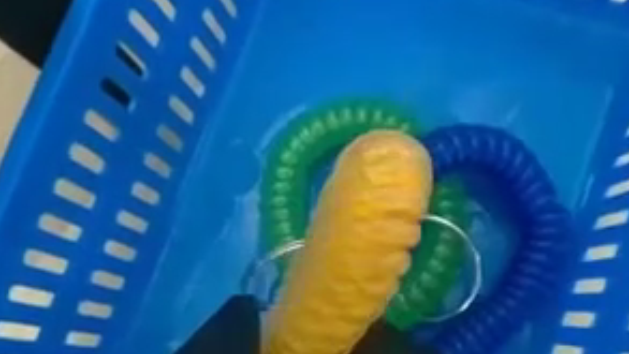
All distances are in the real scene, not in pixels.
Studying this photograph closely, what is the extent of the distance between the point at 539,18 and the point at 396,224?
0.108 metres

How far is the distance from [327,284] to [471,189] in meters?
0.079

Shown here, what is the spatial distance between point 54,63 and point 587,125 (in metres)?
0.115

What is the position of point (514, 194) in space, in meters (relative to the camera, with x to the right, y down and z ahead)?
(0.041, 0.004, 0.151)

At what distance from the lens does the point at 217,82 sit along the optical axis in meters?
0.168

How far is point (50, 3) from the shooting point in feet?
0.388

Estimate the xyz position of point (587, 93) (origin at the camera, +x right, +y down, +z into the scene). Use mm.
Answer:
(60, -19, 166)

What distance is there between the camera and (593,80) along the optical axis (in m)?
0.166

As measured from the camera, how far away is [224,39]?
0.167m

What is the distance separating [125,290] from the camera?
0.508 feet

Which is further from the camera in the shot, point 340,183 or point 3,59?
point 3,59

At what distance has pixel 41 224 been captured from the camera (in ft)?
0.401

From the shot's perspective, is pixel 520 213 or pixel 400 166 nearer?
pixel 400 166

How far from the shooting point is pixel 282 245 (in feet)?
0.509

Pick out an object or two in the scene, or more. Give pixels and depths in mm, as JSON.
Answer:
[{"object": "coil", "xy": [305, 350], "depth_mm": 87}, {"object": "blue basket", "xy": [172, 136], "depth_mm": 158}]

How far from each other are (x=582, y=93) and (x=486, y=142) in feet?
0.108

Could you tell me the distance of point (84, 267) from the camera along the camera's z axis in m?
0.139

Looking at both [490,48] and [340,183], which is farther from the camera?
[490,48]
